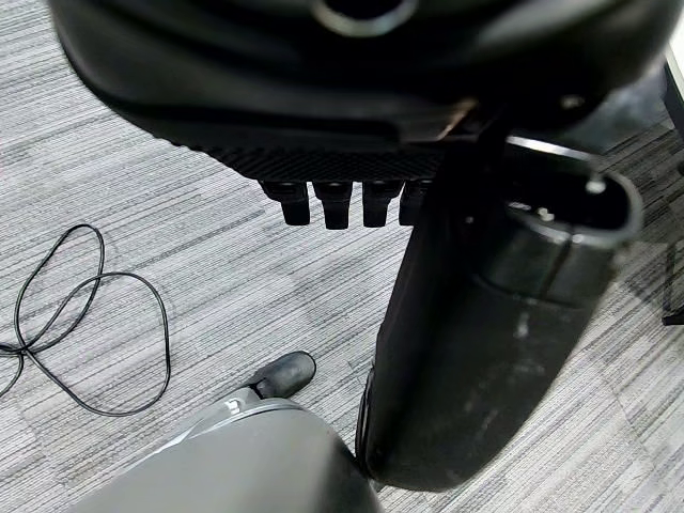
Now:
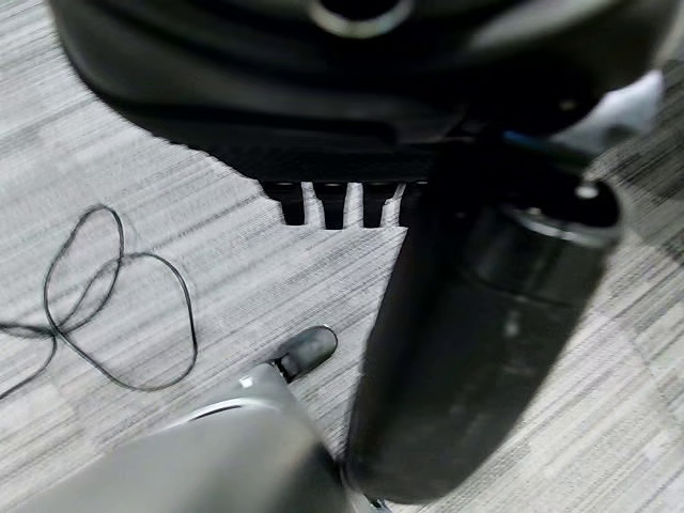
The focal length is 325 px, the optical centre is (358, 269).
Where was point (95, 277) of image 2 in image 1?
[71, 295]
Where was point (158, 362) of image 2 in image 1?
[129, 386]
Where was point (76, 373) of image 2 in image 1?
[42, 396]
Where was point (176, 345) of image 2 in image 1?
[150, 369]
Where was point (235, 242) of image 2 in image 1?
[217, 264]
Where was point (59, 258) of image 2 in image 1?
[36, 275]
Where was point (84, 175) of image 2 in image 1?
[70, 194]
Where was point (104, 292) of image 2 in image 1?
[79, 311]
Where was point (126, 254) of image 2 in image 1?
[105, 273]
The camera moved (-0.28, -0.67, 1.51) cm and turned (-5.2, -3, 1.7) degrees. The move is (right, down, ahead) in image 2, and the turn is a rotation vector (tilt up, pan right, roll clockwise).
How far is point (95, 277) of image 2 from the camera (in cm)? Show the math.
Match in image 1: (71, 295)
Lens distortion: small
With the camera's turn undone = (71, 295) rotated by (5.2, 3, -1.7) degrees = (101, 273)
Disparity in x = 101 - 95 = 6 px, too small to triangulate
Depth by eye ~ 55.7 cm
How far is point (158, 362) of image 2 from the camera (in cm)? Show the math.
Match in image 1: (129, 386)
Lens distortion: small
With the camera's turn undone = (129, 386) rotated by (5.2, 3, -1.7) degrees = (162, 356)
Disparity in y = 356 - 362 = -6 px, too small to triangulate
Depth by eye ~ 56.3 cm
